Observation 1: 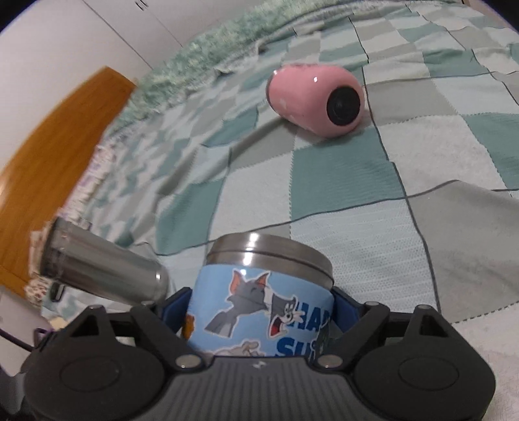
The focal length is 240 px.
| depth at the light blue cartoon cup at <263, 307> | 3.5 in |
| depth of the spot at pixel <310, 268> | 3.9 in |
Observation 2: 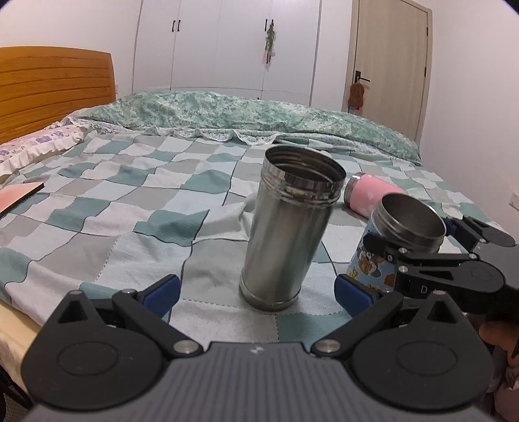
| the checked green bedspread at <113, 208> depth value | 14.2 in |
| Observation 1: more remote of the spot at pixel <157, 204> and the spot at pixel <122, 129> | The spot at pixel <122, 129> |
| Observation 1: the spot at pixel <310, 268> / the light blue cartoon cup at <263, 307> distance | 1.1 in |
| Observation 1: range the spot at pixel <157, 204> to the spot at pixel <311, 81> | 10.9 in |
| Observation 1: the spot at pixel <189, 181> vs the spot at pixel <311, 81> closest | The spot at pixel <311, 81> |
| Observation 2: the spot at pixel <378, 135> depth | 38.6 in |
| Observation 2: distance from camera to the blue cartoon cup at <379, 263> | 7.4 in |
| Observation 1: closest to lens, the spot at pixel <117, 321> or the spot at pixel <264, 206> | The spot at pixel <117, 321> |
